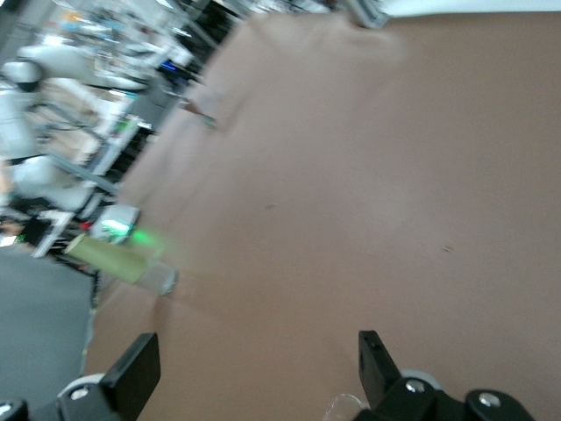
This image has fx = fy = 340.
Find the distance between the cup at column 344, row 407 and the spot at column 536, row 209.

29.4 centimeters

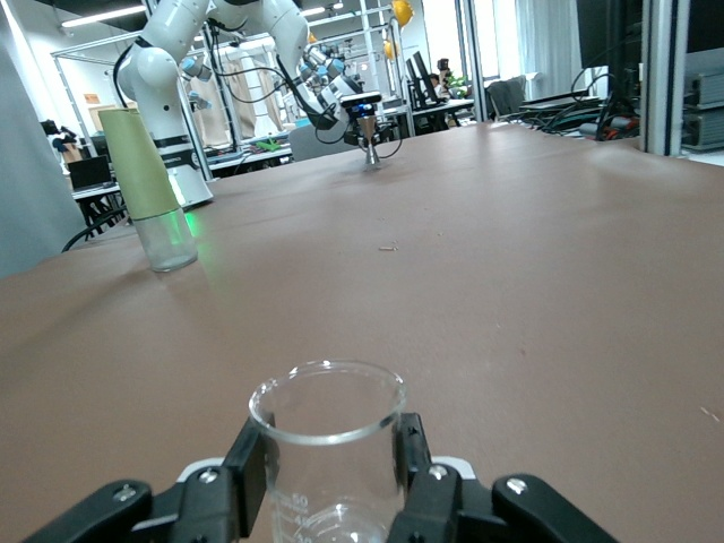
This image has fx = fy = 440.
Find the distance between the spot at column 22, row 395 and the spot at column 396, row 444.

40.4 centimeters

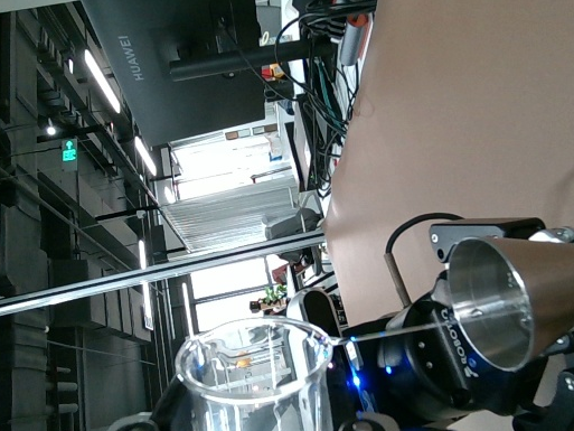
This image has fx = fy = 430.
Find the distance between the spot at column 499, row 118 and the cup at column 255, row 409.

33.9 centimeters

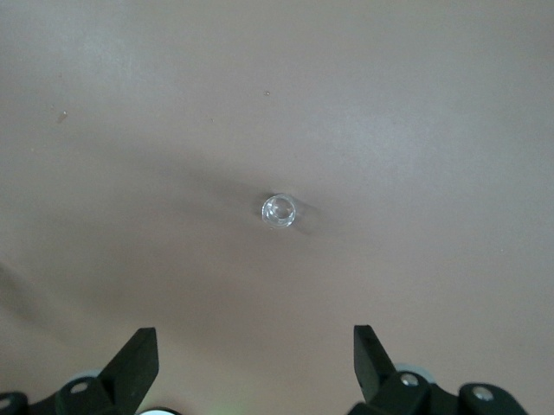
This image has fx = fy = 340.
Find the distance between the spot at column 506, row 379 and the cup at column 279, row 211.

48.5 centimeters

